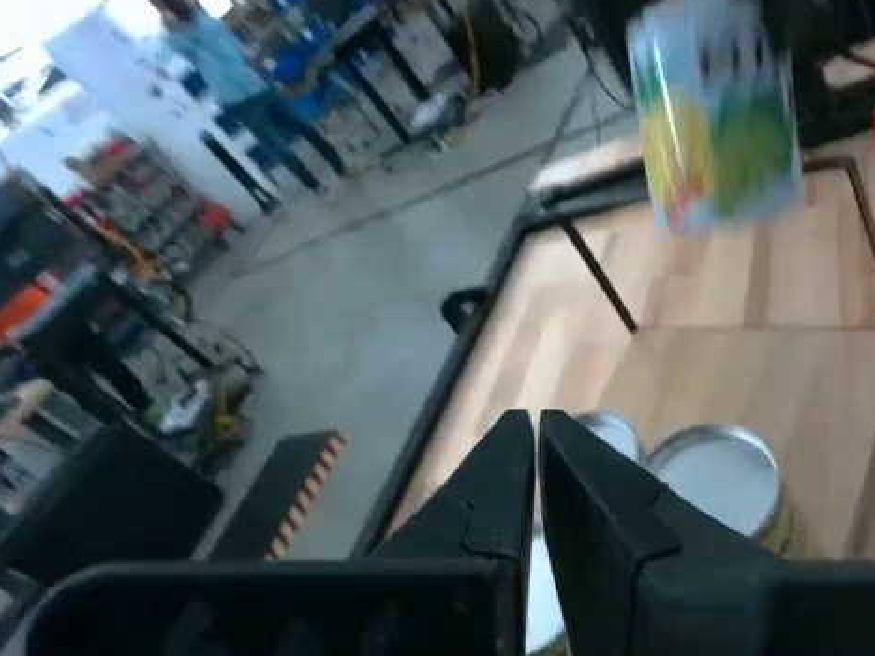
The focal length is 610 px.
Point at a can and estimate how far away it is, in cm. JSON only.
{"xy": [712, 462], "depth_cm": 29.7}
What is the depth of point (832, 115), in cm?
62.6
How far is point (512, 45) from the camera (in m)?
4.625
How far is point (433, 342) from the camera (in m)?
2.662
